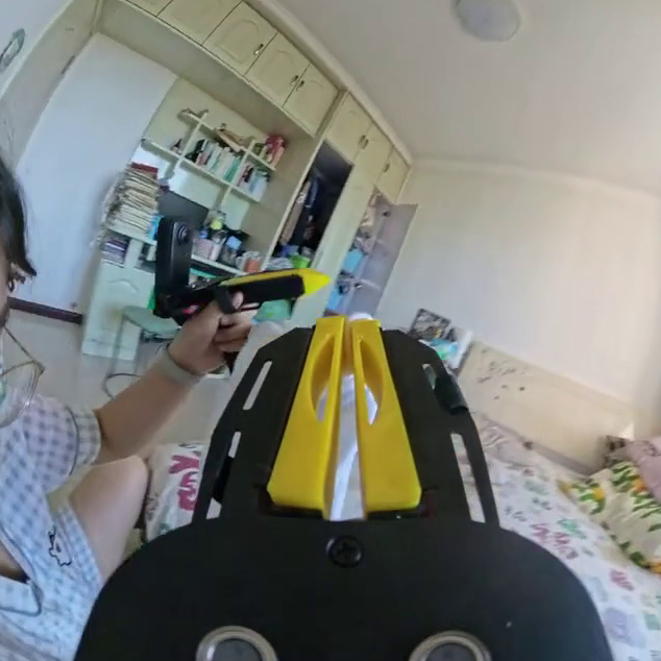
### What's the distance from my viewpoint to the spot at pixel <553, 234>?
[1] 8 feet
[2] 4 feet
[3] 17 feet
[1] 8 feet

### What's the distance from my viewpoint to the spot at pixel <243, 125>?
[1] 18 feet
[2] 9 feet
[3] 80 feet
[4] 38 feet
[2] 9 feet

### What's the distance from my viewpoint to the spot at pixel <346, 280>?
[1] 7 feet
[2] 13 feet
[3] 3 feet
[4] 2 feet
[2] 13 feet

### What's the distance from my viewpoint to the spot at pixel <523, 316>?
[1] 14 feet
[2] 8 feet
[2] 8 feet

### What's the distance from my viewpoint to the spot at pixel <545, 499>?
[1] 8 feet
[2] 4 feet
[2] 4 feet

